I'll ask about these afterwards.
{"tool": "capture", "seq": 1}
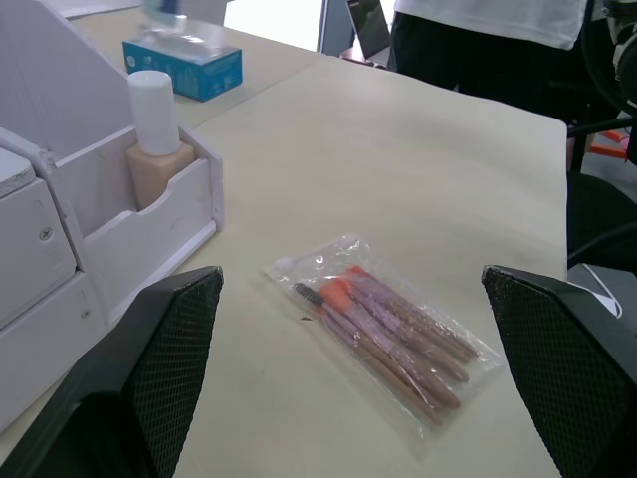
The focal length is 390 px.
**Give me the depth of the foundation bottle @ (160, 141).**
roughly 0.232 meters

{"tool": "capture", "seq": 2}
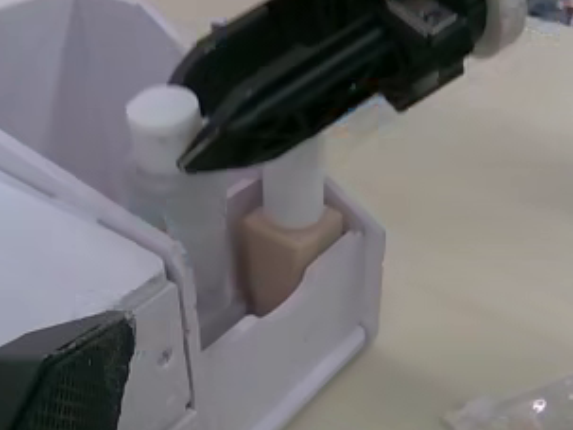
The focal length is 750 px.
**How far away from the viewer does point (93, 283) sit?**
roughly 0.205 meters

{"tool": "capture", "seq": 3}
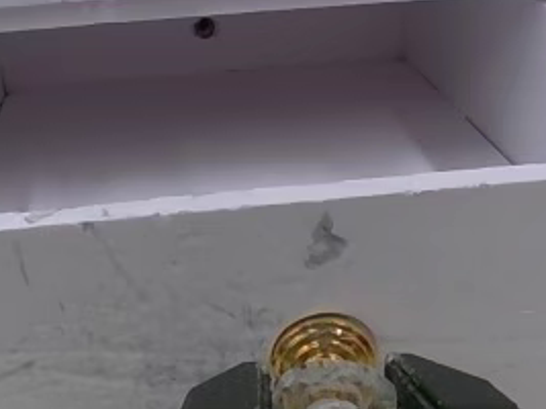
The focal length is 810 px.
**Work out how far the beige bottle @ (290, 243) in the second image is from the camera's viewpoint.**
roughly 0.288 meters

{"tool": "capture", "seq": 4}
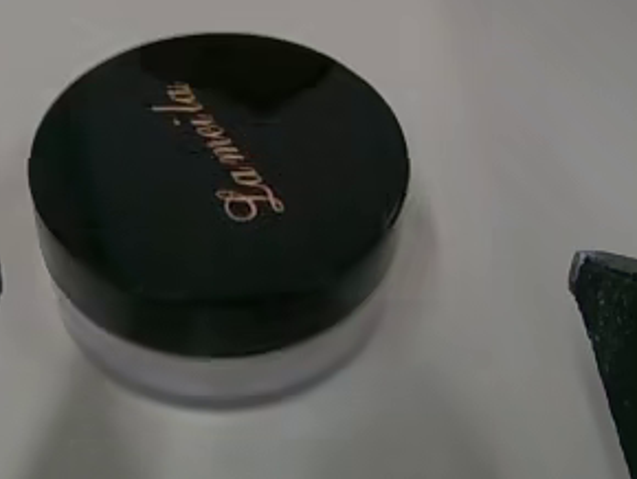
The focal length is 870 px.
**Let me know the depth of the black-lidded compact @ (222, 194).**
roughly 0.114 meters

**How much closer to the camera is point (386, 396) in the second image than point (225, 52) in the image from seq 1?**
0.154 meters

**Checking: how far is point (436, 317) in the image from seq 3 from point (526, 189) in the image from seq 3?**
roughly 0.020 meters

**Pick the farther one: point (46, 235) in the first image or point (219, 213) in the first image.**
point (219, 213) in the first image

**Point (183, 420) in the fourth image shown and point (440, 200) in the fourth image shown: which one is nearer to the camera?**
point (183, 420) in the fourth image shown

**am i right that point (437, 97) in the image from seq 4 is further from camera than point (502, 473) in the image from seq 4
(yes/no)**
yes

